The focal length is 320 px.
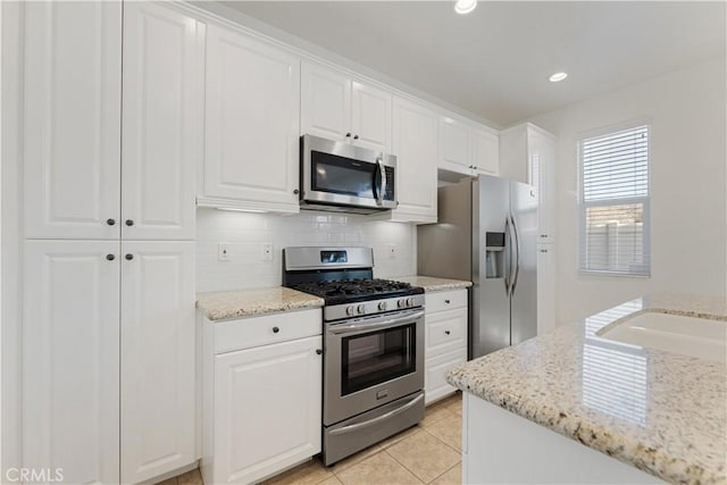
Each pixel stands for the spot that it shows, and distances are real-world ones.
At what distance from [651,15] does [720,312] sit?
202cm

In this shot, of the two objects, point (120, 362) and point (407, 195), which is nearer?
point (120, 362)

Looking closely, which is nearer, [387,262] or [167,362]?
[167,362]

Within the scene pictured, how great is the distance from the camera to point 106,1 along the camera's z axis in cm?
143

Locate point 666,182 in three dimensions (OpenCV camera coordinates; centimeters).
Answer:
(265, -53, 278)

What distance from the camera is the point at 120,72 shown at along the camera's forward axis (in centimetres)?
147

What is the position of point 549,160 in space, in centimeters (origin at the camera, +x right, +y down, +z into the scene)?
(199, -87, 340)

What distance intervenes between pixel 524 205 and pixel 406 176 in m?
1.19

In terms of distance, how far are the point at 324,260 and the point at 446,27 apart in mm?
1859

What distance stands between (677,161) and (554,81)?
1.24m

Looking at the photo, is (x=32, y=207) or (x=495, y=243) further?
(x=495, y=243)

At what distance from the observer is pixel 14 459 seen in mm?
1300

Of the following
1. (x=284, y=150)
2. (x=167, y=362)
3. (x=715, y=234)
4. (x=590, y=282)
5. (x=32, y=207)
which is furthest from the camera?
(x=590, y=282)

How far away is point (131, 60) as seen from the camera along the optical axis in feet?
4.88

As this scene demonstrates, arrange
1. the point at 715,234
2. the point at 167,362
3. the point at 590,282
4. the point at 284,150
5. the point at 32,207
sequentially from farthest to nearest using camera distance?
1. the point at 590,282
2. the point at 715,234
3. the point at 284,150
4. the point at 167,362
5. the point at 32,207

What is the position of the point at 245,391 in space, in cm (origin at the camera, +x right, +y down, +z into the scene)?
(-56, 71, 152)

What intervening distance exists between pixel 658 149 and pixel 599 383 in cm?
329

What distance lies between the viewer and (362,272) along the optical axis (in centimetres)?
263

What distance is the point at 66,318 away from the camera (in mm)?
1363

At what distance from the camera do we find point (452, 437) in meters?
2.02

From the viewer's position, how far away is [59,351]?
1350 mm

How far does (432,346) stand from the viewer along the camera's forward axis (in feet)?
7.59

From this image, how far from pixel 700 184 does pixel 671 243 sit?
0.51 meters
